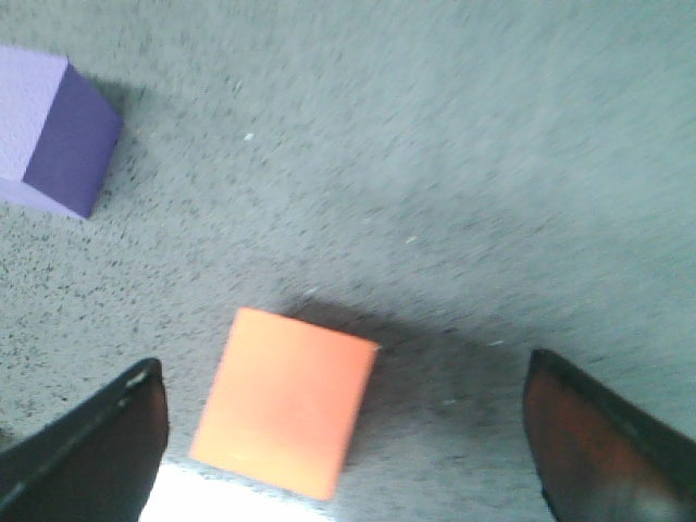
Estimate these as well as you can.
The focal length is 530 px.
**In the camera view, does sliding the orange block @ (276, 424) toward the purple foam cube @ (59, 127) mean moving it right or left?**
Left.

**Should a hand pushing the purple foam cube @ (59, 127) toward the gripper rest on its left side, camera's view?**
Yes.

